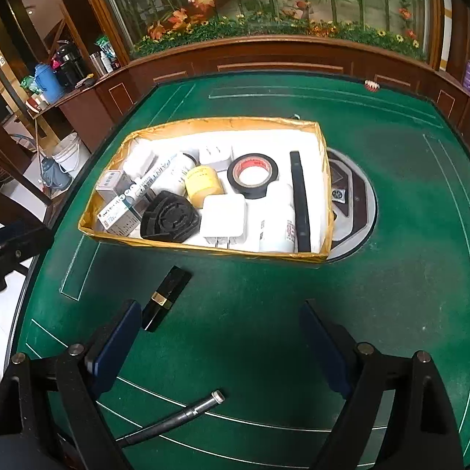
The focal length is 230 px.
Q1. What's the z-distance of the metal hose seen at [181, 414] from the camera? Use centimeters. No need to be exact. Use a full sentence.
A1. The metal hose seen at [181, 414] lies at roughly 16 cm from the camera.

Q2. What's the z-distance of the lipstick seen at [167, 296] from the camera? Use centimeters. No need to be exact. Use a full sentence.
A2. The lipstick seen at [167, 296] lies at roughly 21 cm from the camera.

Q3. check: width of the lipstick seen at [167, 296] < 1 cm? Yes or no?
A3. No

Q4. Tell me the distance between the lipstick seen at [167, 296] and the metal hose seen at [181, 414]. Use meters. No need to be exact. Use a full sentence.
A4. The real-world distance between the lipstick seen at [167, 296] and the metal hose seen at [181, 414] is approximately 0.12 m.

